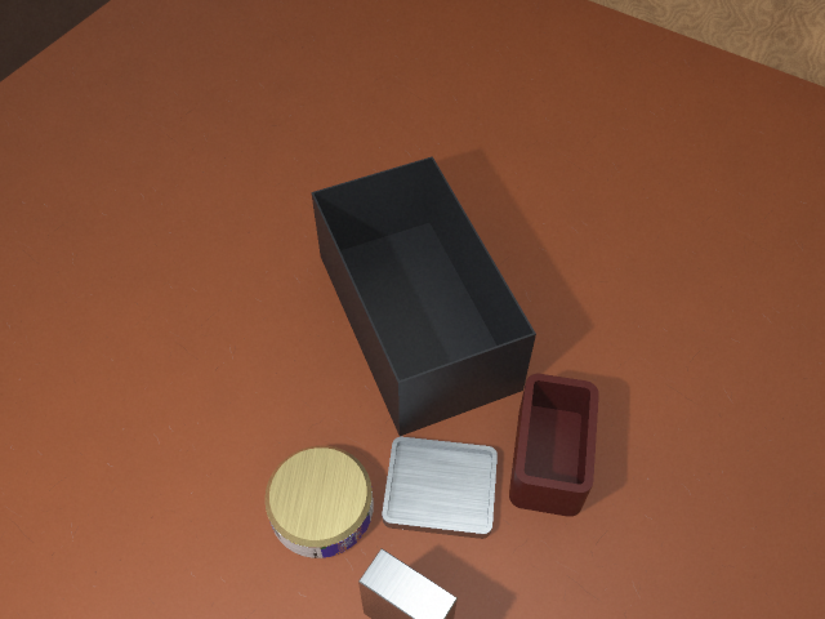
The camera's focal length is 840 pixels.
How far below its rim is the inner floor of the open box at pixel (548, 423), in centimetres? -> approximately 4.5 cm
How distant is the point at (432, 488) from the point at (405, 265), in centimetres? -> approximately 23.6 cm
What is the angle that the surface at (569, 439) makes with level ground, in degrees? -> approximately 0 deg
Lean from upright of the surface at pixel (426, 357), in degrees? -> approximately 90 deg
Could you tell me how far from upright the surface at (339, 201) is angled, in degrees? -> approximately 0 deg
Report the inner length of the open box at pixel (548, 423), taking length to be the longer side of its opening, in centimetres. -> approximately 8.6 cm
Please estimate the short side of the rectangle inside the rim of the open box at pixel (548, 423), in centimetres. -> approximately 4.7 cm
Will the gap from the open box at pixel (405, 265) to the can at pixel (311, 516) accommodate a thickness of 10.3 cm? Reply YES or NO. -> NO
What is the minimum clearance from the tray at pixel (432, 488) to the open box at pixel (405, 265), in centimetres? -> approximately 0.6 cm
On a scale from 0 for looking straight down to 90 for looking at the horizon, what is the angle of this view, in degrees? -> approximately 34 deg
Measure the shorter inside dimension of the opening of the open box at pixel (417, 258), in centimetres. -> approximately 11.6 cm
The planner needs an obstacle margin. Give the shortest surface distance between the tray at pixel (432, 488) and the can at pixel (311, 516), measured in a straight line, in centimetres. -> approximately 0.8 cm
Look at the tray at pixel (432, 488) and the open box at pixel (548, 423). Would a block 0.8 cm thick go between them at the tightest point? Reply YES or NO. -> YES
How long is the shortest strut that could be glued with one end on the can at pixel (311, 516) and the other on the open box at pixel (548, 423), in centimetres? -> approximately 11.3 cm
